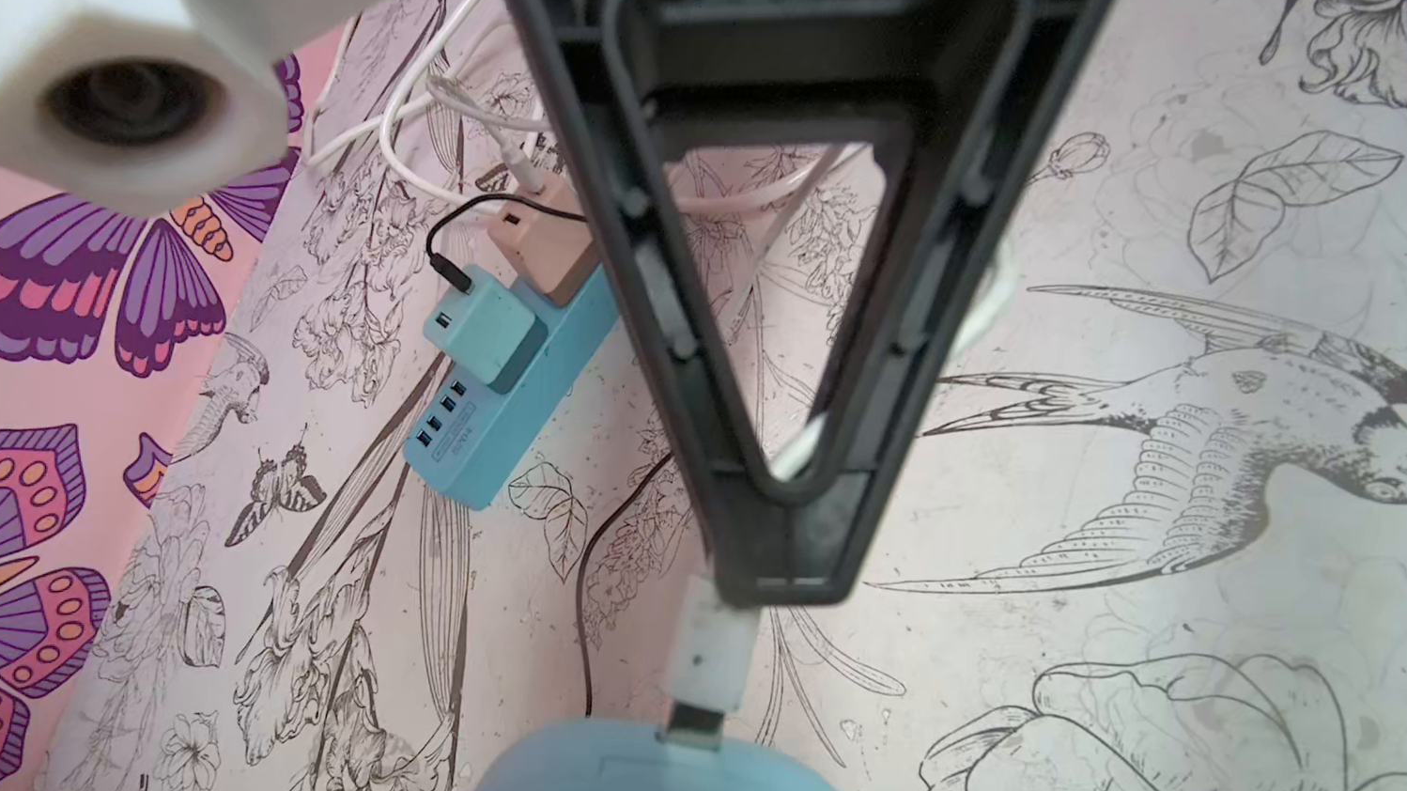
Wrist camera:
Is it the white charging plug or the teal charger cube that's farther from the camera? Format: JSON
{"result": "teal charger cube"}

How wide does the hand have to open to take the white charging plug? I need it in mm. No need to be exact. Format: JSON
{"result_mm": 10}

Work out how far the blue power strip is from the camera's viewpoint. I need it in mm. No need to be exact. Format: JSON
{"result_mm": 316}

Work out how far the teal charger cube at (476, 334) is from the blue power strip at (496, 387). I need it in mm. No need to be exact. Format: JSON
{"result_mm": 30}

